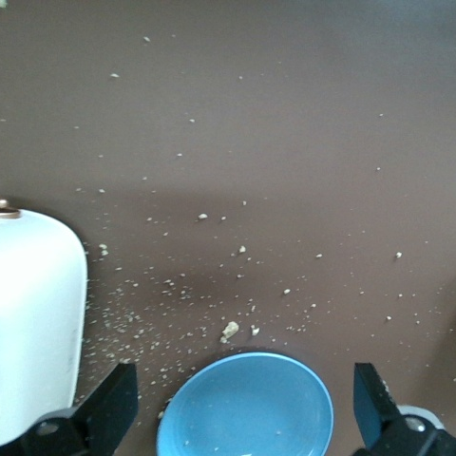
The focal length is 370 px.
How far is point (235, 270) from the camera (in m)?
0.393
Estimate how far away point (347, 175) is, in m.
0.400
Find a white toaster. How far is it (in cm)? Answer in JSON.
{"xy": [25, 266], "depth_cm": 24.0}
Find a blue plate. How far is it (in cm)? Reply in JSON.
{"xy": [257, 404], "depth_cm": 42.1}
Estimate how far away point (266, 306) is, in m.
0.408
